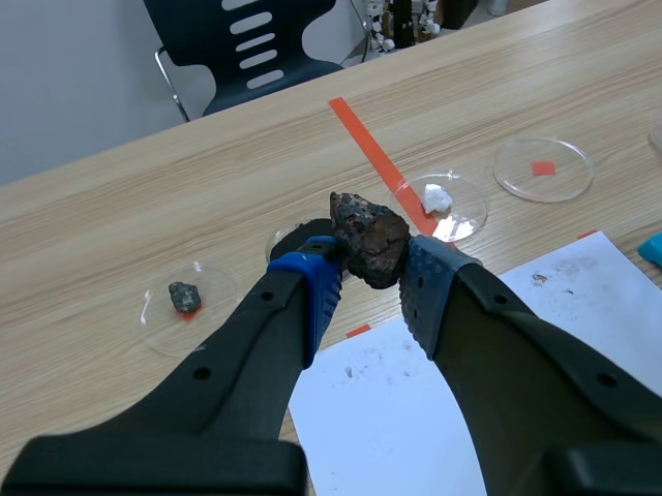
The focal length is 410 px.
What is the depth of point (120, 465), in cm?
4.9
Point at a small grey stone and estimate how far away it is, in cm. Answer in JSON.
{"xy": [184, 298], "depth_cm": 34.7}
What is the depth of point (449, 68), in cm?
53.5
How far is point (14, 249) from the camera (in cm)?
44.0
